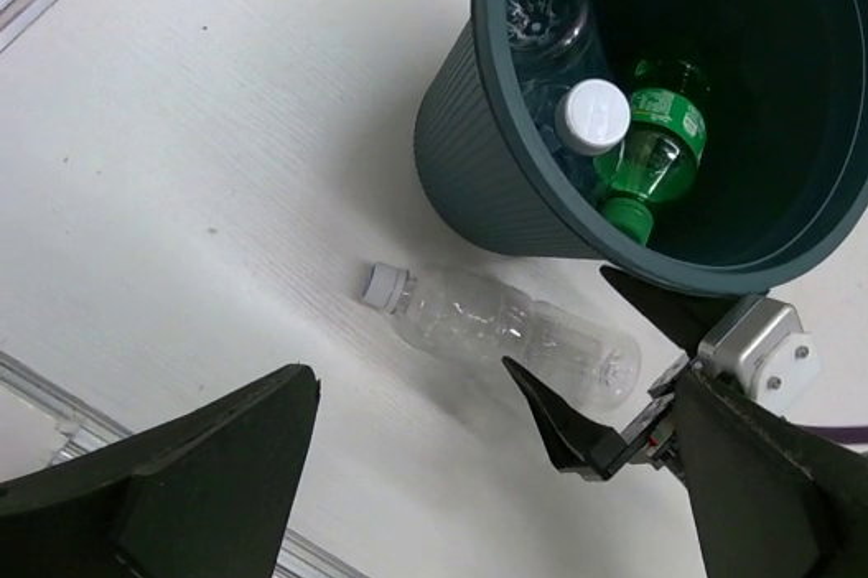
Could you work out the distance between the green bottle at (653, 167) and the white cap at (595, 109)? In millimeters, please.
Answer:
88
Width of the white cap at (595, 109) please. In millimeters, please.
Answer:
35
